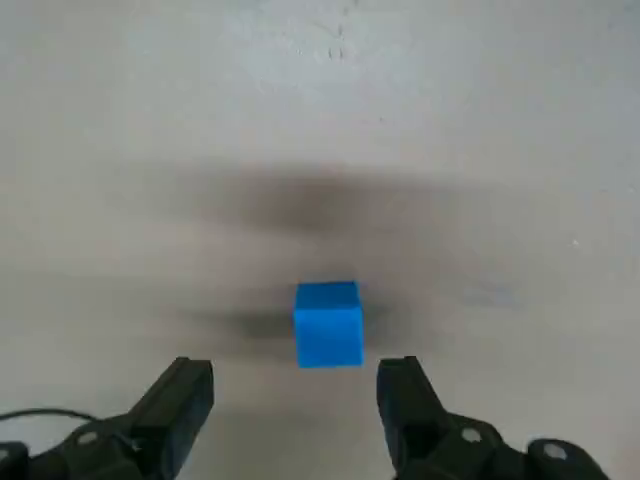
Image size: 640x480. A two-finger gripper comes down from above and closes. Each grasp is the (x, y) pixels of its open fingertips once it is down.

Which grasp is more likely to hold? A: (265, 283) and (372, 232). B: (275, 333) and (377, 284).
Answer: B

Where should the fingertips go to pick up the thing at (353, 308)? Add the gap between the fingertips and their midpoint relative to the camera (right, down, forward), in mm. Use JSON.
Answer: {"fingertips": [[278, 315], [378, 313]], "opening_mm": 58, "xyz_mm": [3, 41, 224]}

